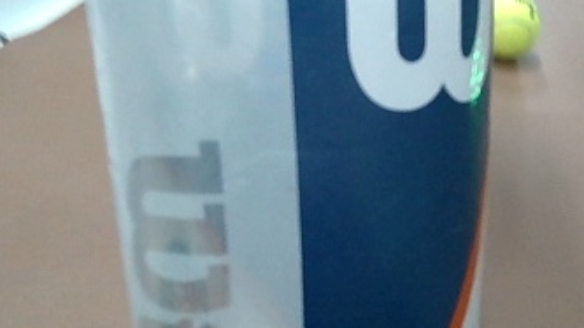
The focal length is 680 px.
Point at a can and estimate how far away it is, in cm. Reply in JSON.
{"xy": [293, 171], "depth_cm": 8.4}
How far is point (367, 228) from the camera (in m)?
0.088
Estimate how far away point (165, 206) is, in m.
0.087
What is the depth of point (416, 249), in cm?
9.3
